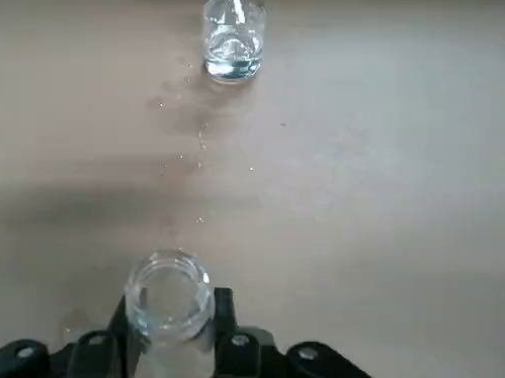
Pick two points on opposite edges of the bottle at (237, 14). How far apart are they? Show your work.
Real size: about 5.5 cm
Endpoints: (202, 14), (264, 14)
Apparent size = 264 - 202 = 62 px
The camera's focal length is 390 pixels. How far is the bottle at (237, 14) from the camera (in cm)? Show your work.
Distance = focal length * real size / apparent size = 390 * 5.5 / 62 = 34.6 cm
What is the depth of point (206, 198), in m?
0.314
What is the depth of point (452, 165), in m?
0.319
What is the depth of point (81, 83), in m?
0.398
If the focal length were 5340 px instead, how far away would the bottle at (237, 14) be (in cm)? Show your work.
Distance = focal length * real size / apparent size = 5340 * 5.5 / 62 = 473.7 cm
